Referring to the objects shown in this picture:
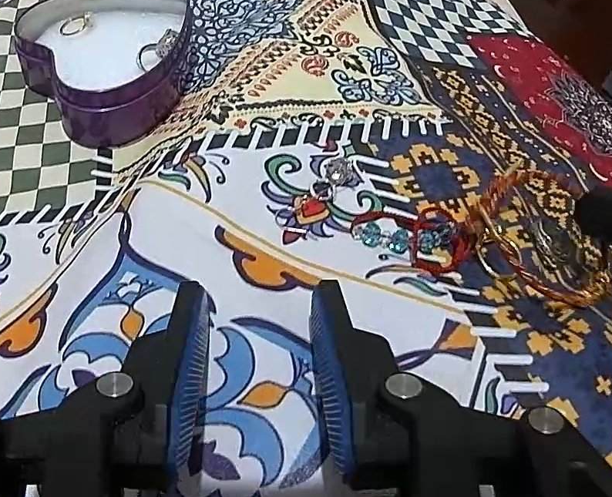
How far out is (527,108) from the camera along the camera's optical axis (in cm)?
28.7

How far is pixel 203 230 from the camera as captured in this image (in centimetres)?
15.7

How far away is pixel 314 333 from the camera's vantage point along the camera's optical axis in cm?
12.0

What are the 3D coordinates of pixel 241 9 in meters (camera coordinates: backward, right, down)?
(-0.285, -0.041, -0.158)

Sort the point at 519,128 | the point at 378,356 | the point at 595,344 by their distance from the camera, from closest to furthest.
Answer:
the point at 378,356 → the point at 595,344 → the point at 519,128

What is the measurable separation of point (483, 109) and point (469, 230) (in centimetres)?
13.0

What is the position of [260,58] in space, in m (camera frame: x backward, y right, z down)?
(-0.221, -0.022, -0.094)

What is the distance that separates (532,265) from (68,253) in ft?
0.583

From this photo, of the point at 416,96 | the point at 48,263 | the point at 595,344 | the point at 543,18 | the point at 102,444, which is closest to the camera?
the point at 102,444

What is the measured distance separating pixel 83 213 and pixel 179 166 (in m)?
0.048

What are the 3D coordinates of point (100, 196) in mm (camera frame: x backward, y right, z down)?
(-187, -87, -20)

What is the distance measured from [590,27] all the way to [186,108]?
6.839 ft

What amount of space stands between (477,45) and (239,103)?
8.92 inches

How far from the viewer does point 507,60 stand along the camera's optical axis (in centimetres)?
32.1

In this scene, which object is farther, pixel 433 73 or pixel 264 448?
pixel 433 73

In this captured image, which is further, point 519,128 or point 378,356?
point 519,128

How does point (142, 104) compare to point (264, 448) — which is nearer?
point (264, 448)

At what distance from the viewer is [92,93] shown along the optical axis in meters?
0.183

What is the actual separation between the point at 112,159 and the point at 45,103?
0.061 metres

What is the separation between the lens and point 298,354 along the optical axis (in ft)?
0.426

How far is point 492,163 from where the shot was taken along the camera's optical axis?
0.692 feet

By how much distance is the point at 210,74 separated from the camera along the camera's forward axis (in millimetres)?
240

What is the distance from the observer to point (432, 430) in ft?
0.245
